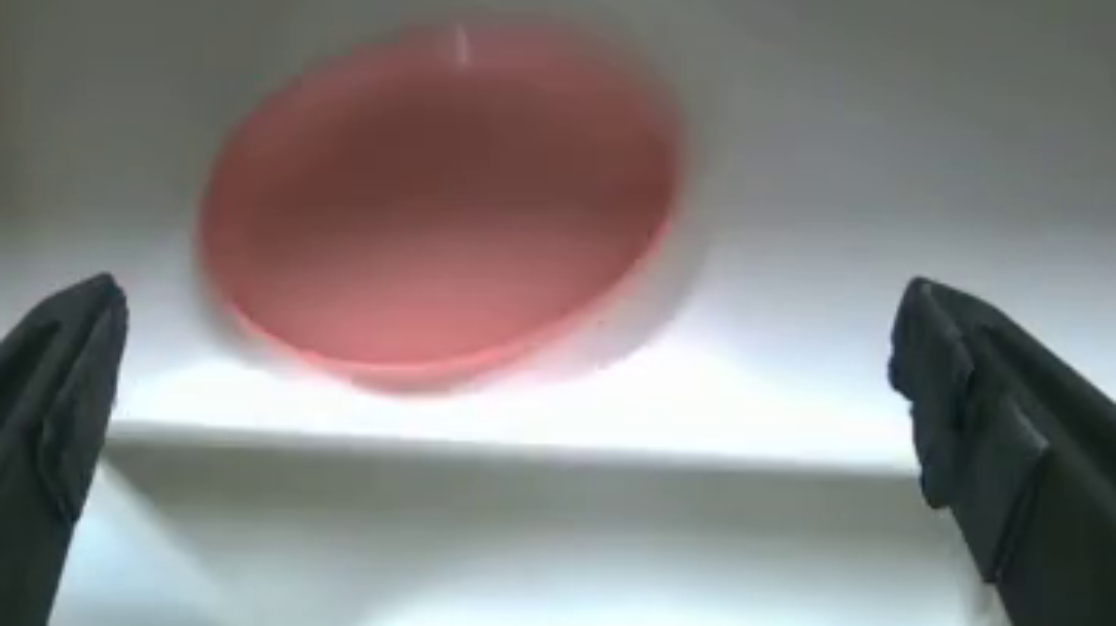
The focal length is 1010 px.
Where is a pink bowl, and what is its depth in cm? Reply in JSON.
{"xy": [439, 195], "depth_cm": 34.7}
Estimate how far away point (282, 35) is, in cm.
42.4
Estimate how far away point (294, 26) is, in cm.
42.5
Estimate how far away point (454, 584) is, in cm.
58.5
